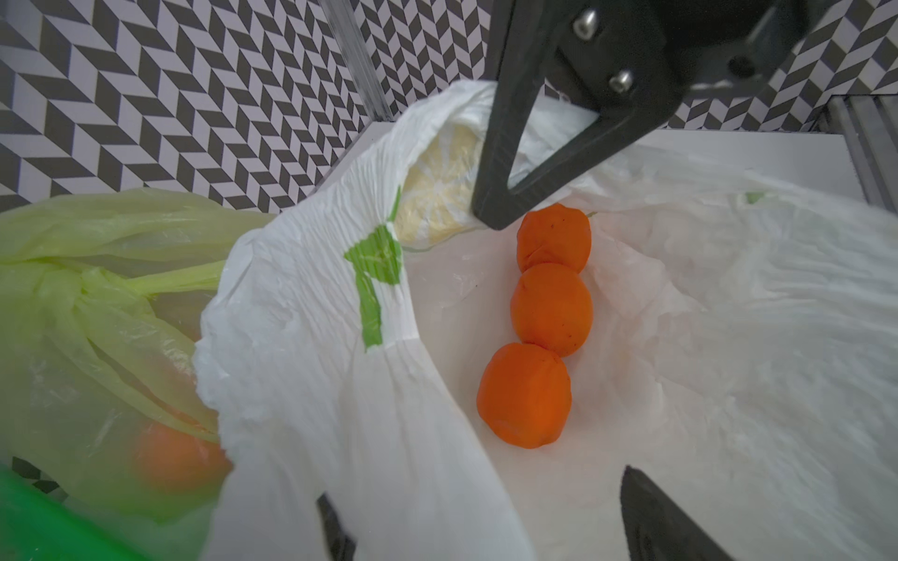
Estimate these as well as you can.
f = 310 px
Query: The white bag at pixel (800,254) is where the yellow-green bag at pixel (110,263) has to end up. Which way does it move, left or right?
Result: right
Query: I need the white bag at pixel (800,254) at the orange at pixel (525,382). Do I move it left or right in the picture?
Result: left
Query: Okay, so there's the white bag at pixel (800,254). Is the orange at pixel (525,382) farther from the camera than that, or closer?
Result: farther
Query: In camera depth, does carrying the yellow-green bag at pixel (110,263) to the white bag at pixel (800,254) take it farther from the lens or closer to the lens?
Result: closer
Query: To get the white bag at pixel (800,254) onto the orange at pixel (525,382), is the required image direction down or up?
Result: down
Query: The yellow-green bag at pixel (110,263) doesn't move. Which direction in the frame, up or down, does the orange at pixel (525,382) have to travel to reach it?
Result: up
